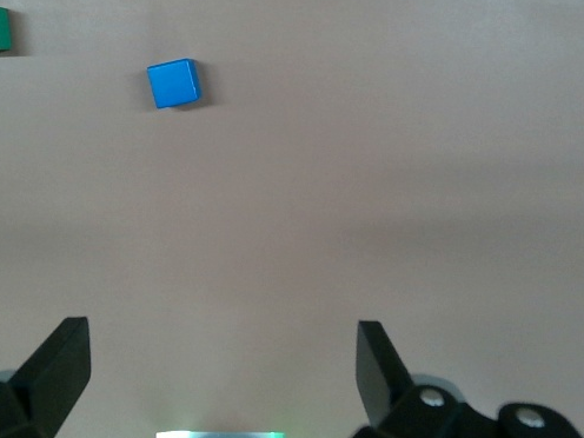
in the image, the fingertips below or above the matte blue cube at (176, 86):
below
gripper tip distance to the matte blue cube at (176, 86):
16 in
